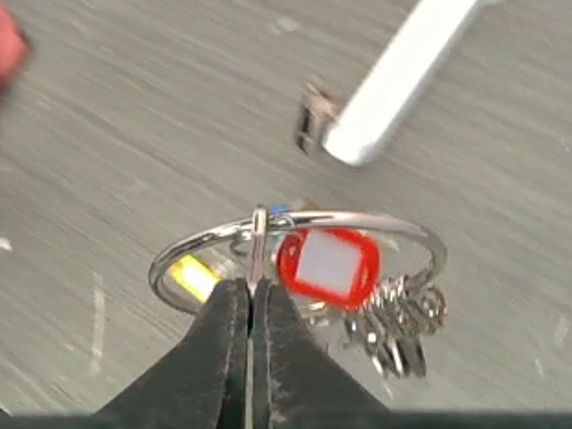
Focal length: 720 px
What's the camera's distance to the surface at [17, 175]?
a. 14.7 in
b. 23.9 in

b.

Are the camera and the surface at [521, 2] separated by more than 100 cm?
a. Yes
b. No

b.

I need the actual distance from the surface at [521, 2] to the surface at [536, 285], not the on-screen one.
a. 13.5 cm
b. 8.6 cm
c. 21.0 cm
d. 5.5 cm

c.

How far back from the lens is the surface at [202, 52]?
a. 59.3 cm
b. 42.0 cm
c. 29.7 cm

a.

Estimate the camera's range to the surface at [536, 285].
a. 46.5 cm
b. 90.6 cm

a.

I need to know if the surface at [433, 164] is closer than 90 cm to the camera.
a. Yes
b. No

a.

